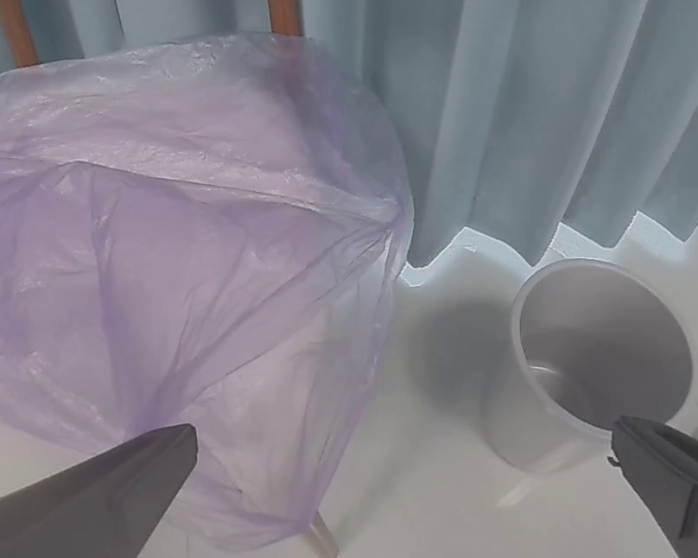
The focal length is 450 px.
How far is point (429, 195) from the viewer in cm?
61.9

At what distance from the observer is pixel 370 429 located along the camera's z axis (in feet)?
2.064

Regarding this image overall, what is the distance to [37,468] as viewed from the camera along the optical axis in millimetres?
540

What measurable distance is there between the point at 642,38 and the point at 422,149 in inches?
14.16

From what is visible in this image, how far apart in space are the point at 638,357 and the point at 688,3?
1.568 feet

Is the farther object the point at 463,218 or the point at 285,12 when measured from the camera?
the point at 463,218

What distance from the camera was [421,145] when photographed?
580mm

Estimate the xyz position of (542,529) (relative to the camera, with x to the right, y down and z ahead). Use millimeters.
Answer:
(246, 343, 533)

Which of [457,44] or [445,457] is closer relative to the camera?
[457,44]

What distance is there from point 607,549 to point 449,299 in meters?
0.453

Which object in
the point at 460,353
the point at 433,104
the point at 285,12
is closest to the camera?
the point at 285,12

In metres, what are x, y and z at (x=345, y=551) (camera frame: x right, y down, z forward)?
(-0.010, 0.345, 0.531)

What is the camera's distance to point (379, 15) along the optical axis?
502 millimetres

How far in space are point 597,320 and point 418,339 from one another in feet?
0.904

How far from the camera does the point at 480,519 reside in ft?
1.800

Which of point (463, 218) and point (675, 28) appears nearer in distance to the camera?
point (675, 28)

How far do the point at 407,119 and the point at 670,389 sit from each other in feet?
1.584

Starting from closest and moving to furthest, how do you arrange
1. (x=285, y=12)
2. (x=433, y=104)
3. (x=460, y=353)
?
(x=285, y=12) < (x=433, y=104) < (x=460, y=353)

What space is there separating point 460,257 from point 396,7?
0.461 m

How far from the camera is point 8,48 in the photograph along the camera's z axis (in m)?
0.403

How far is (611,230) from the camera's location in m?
0.737

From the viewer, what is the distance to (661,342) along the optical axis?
0.487 metres

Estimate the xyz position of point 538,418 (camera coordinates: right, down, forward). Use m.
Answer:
(0.192, 0.149, 0.435)
